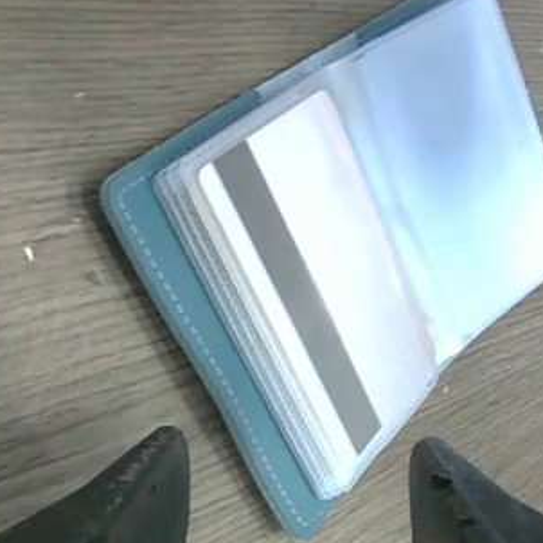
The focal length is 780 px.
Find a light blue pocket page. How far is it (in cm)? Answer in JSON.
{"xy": [344, 222], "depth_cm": 20.4}
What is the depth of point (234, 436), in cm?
19.0
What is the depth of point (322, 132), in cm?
20.0
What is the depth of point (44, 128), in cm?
16.3
